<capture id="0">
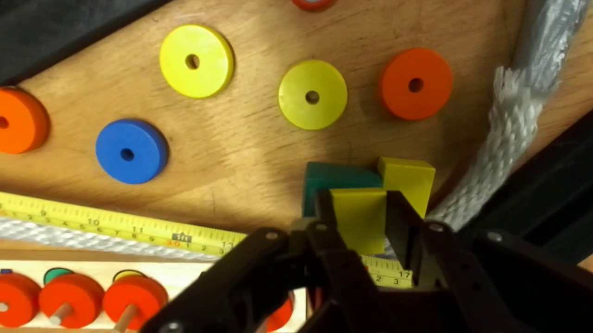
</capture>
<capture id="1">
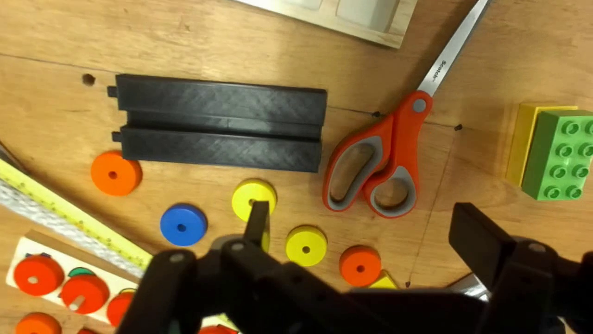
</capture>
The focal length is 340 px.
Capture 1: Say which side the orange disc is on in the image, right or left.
left

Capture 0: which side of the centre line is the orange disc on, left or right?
right

